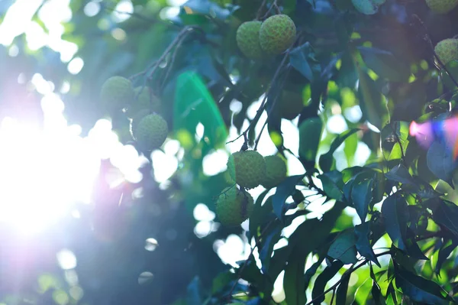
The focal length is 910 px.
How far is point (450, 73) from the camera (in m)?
0.66
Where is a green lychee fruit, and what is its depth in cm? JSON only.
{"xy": [277, 34], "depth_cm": 69.7}
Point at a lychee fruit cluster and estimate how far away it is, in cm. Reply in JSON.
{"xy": [136, 111], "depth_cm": 81.6}
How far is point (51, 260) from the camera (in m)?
0.94
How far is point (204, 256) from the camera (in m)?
0.90
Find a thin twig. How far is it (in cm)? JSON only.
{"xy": [264, 99], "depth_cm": 67.3}
